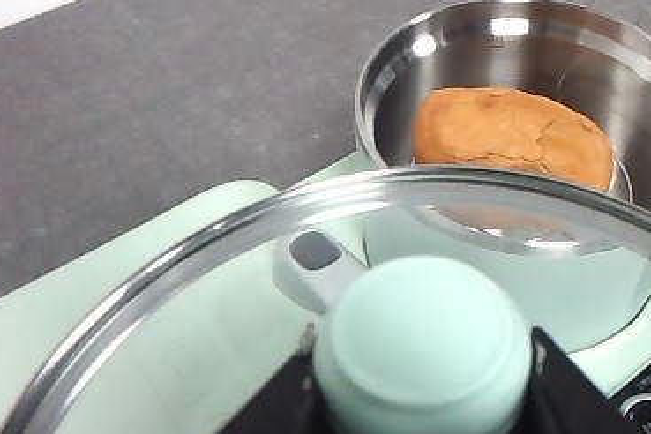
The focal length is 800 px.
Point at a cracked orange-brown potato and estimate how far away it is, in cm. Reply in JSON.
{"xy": [503, 127], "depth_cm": 34.6}
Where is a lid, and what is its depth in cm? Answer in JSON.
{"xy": [389, 397], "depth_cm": 10.0}
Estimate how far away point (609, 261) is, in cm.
33.4
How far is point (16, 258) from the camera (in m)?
0.462
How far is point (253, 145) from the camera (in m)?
0.526
